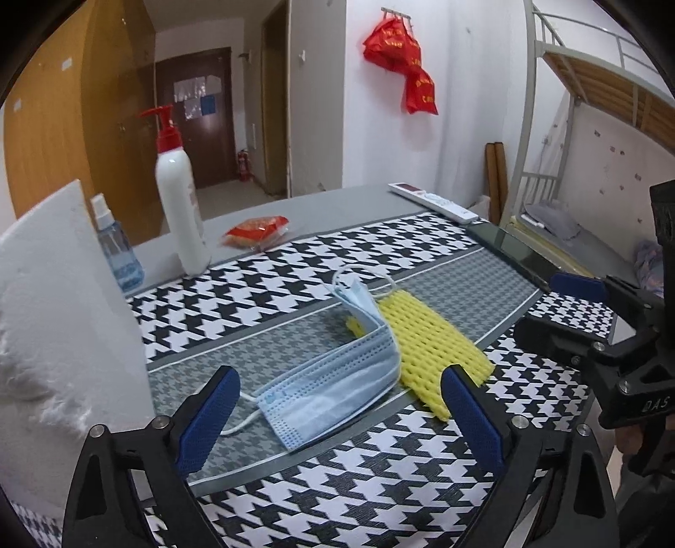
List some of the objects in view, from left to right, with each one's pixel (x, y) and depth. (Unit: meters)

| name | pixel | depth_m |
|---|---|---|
| white pump bottle | [174, 179] | 0.203 |
| red fire extinguisher | [243, 160] | 3.022 |
| red snack packet | [262, 233] | 0.302 |
| blue face mask | [303, 404] | 0.146 |
| red plastic bag | [420, 95] | 1.060 |
| yellow foam net | [428, 344] | 0.190 |
| white remote control | [449, 209] | 0.398 |
| black smartphone | [531, 264] | 0.287 |

